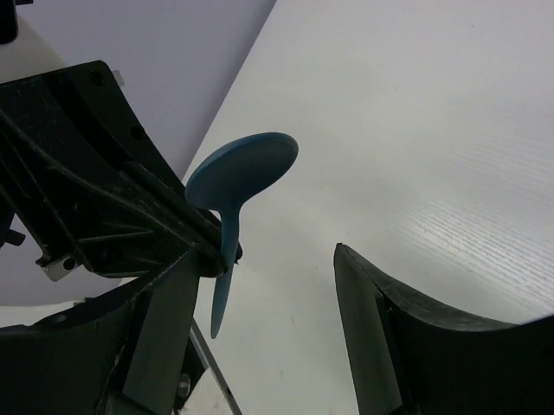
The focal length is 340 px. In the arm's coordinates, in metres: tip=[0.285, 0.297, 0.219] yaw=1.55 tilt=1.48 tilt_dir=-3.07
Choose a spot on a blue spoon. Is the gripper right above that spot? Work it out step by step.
Blue spoon: at (241, 169)
Going straight down, the gripper lands at: (444, 326)
Offset right in the image ≈ 0.025 m (measured parallel to the ground, though from here the point appears left of the landing spot)
Offset up in the image ≈ 0.013 m
Image right, in the arm's axes = (cos(yaw), sin(yaw)) = (cos(1.55), sin(1.55)) = (0.021, 1.000)
Image up, in the arm's axes = (-sin(yaw), cos(yaw)) = (-1.000, 0.021)
Move = offset right × image right + offset up × image up = 0.025 × (0.021, 1.000) + 0.013 × (-1.000, 0.021) = (-0.012, 0.025) m
Target = tip + move = (0.285, 0.297) + (-0.012, 0.025) = (0.273, 0.322) m
Distance to move = √((-0.012)² + 0.025²) = 0.028 m
Lined up (within 0.02 m)? 0.028 ≥ 0.02, so no
